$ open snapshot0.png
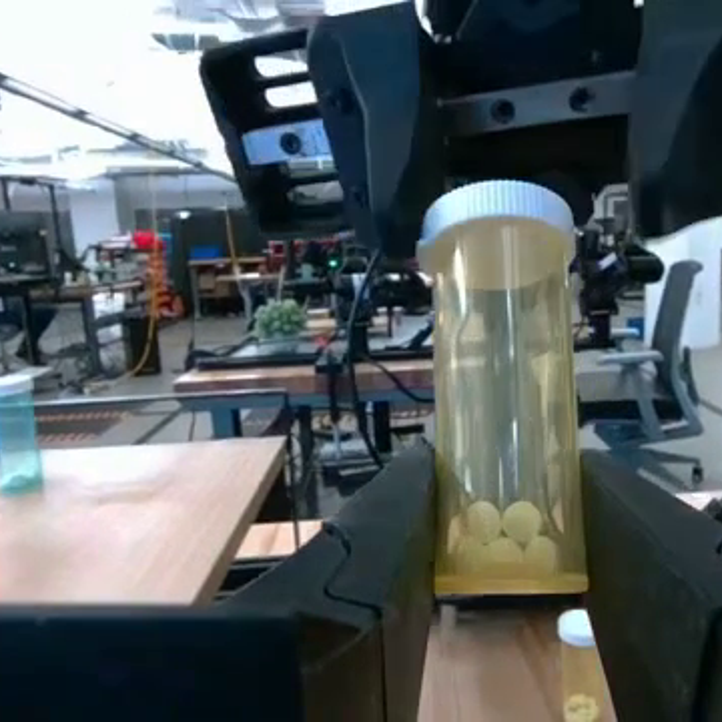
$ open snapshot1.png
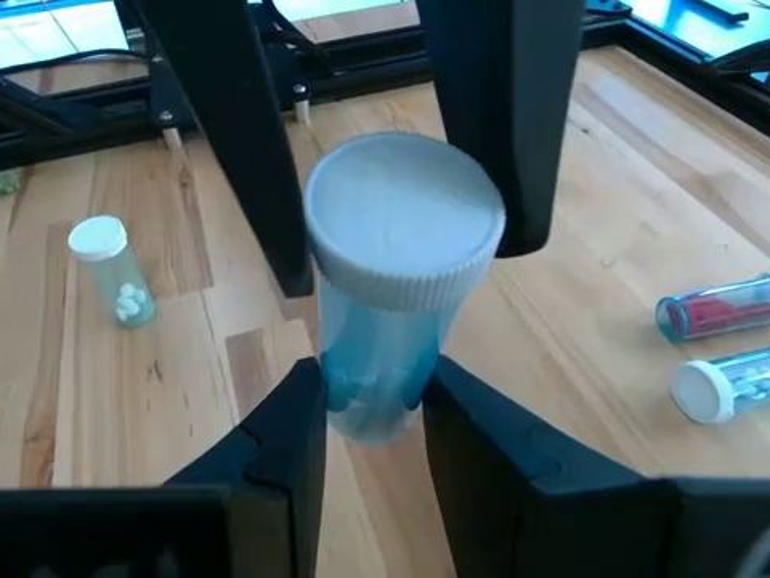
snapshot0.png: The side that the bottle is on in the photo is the right.
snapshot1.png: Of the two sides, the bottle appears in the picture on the left.
